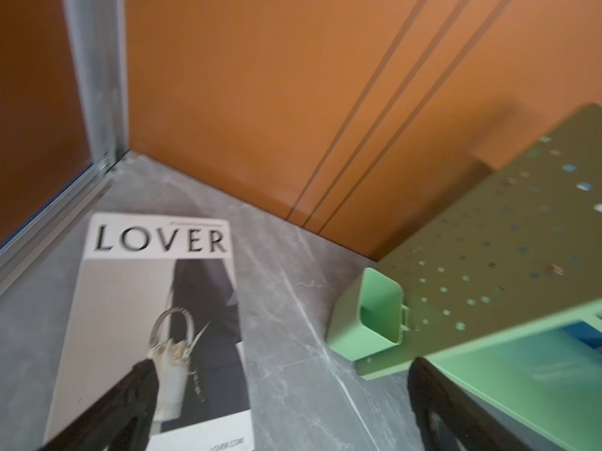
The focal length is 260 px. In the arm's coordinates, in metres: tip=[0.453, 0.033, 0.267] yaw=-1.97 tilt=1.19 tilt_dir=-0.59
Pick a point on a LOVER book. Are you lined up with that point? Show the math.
LOVER book: pixel (160, 319)
Where the gripper would land if lowered straight down: (189, 423)
Error right in the picture: about -0.049 m
Error up in the picture: about 0.088 m
Picture right, in the arm's axes = (cos(yaw), sin(yaw)) = (cos(-1.97), sin(-1.97)) = (-0.389, -0.921)
Picture up, in the arm's axes = (-sin(yaw), cos(yaw)) = (0.921, -0.389)
Move = error right * picture right + error up * picture up = -0.049 * (-0.389, -0.921) + 0.088 * (0.921, -0.389) = (0.100, 0.011) m
Target = tip + move = (0.453, 0.033) + (0.100, 0.011) = (0.553, 0.044) m
Length of the move = sqrt(0.100^2 + 0.011^2) = 0.101 m
Lined up (within 0.02 m)? 0.101 >= 0.02, so no
